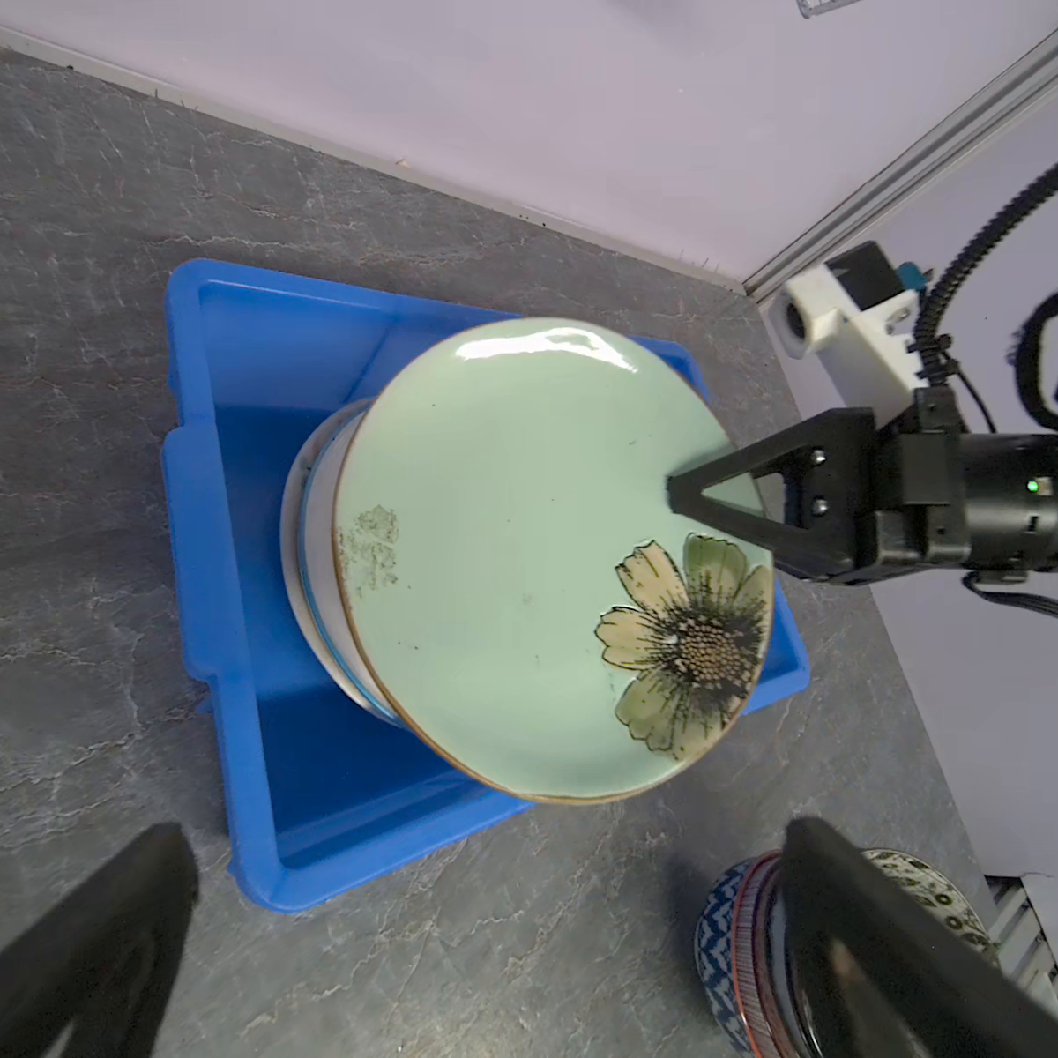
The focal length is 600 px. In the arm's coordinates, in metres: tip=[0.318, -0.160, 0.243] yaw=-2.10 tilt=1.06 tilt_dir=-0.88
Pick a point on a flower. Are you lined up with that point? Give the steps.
Flower: pixel (690, 637)
Spot straight below the gripper: (256, 866)
Offset right in the image ≈ 0.163 m
Offset up in the image ≈ 0.082 m
Image right, in the arm's axes = (cos(yaw), sin(yaw)) = (cos(-2.10), sin(-2.10)) = (-0.505, -0.863)
Image up, in the arm's axes = (-sin(yaw), cos(yaw)) = (0.863, -0.505)
Move = offset right × image right + offset up × image up = 0.163 × (-0.505, -0.863) + 0.082 × (0.863, -0.505) = (-0.012, -0.182) m
Goal = tip + move = (0.318, -0.160) + (-0.012, -0.182) = (0.306, -0.342) m
Length of the move = √((-0.012)² + (-0.182)²) = 0.182 m
Lined up (within 0.02 m)? 0.182 ≥ 0.02, so no
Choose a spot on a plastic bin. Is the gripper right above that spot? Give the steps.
Plastic bin: pixel (320, 791)
Spot straight below the gripper: (256, 866)
Offset right in the image ≈ 0.048 m
Offset up in the image ≈ 0.031 m
Image right, in the arm's axes = (cos(yaw), sin(yaw)) = (cos(-2.10), sin(-2.10)) = (-0.505, -0.863)
Image up, in the arm's axes = (-sin(yaw), cos(yaw)) = (0.863, -0.505)
Move = offset right × image right + offset up × image up = 0.048 × (-0.505, -0.863) + 0.031 × (0.863, -0.505) = (0.003, -0.057) m
Goal = tip + move = (0.318, -0.160) + (0.003, -0.057) = (0.321, -0.217) m
Length of the move = √(0.003² + (-0.057)²) = 0.057 m
Lined up (within 0.02 m)? 0.057 ≥ 0.02, so no
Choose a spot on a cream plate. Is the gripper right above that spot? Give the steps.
Cream plate: pixel (562, 622)
Spot straight below the gripper: (256, 866)
Offset right in the image ≈ 0.107 m
Offset up in the image ≈ 0.086 m
Image right, in the arm's axes = (cos(yaw), sin(yaw)) = (cos(-2.10), sin(-2.10)) = (-0.505, -0.863)
Image up, in the arm's axes = (-sin(yaw), cos(yaw)) = (0.863, -0.505)
Move = offset right × image right + offset up × image up = 0.107 × (-0.505, -0.863) + 0.086 × (0.863, -0.505) = (0.020, -0.136) m
Goal = tip + move = (0.318, -0.160) + (0.020, -0.136) = (0.338, -0.296) m
Length of the move = √(0.020² + (-0.136)²) = 0.137 m
Lined up (within 0.02 m)? 0.137 ≥ 0.02, so no
